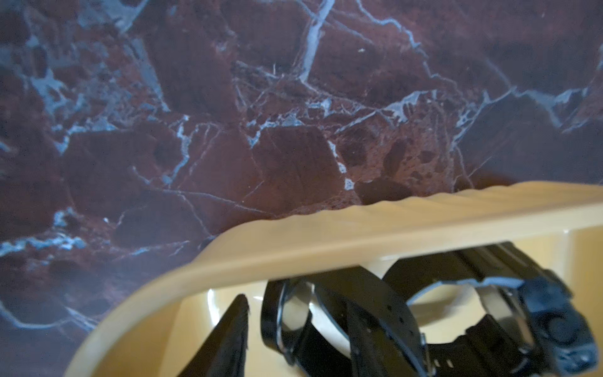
Prompt: Say the depth of the surface at x=518, y=344. (in cm) Return JSON.
Response: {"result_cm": 9.4}

Prompt: Say the depth of the black watch at x=280, y=319. (in cm) Return JSON.
Response: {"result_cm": 8.4}

Prompt: Say the depth of the surface at x=394, y=171. (in cm) Return JSON.
Response: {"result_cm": 11.6}

Prompt: Say the depth of the surface at x=84, y=193. (in cm) Return JSON.
Response: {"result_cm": 10.4}

Prompt: Say the depth of the surface at x=401, y=137. (in cm) Return JSON.
Response: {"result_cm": 11.3}

Prompt: Say the depth of the surface at x=472, y=358. (in cm) Return JSON.
Response: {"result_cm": 10.8}

Prompt: From the camera, how far is the surface at x=247, y=32 in cm? Return JSON.
Response: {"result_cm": 9.8}

